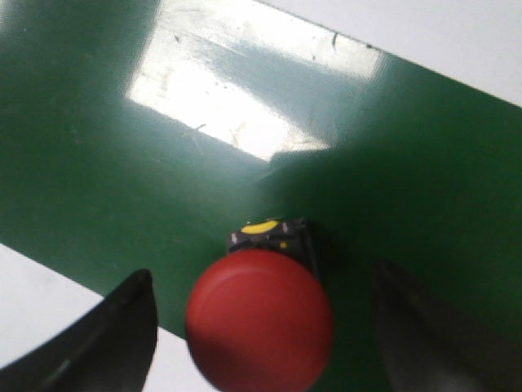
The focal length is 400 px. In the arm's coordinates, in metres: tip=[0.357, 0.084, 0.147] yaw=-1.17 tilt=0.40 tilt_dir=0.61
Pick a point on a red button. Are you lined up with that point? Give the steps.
Red button: at (258, 320)
Where the gripper would land: (268, 296)
Error right in the image ≈ -0.002 m
Error up in the image ≈ -0.003 m
Image right, in the arm's axes = (cos(yaw), sin(yaw)) = (cos(-1.17), sin(-1.17)) = (0.390, -0.921)
Image up, in the arm's axes = (-sin(yaw), cos(yaw)) = (0.921, 0.390)
Move = error right × image right + error up × image up = -0.002 × (0.390, -0.921) + (-0.003) × (0.921, 0.390) = (-0.004, 0.001) m
Goal = tip + move = (0.357, 0.084) + (-0.004, 0.001) = (0.353, 0.085) m
Distance to move = √((-0.004)² + 0.001²) = 0.004 m
Lined up (within 0.02 m)? 0.004 < 0.02, so yes
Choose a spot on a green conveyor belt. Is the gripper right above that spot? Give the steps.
Green conveyor belt: at (123, 162)
Where the gripper would land: (268, 296)
Error right in the image ≈ -0.071 m
Error up in the image ≈ 0.047 m
Image right, in the arm's axes = (cos(yaw), sin(yaw)) = (cos(-1.17), sin(-1.17)) = (0.390, -0.921)
Image up, in the arm's axes = (-sin(yaw), cos(yaw)) = (0.921, 0.390)
Move = error right × image right + error up × image up = -0.071 × (0.390, -0.921) + 0.047 × (0.921, 0.390) = (0.016, 0.084) m
Goal = tip + move = (0.357, 0.084) + (0.016, 0.084) = (0.373, 0.168) m
Distance to move = √(0.016² + 0.084²) = 0.086 m
Lined up (within 0.02 m)? 0.086 ≥ 0.02, so no
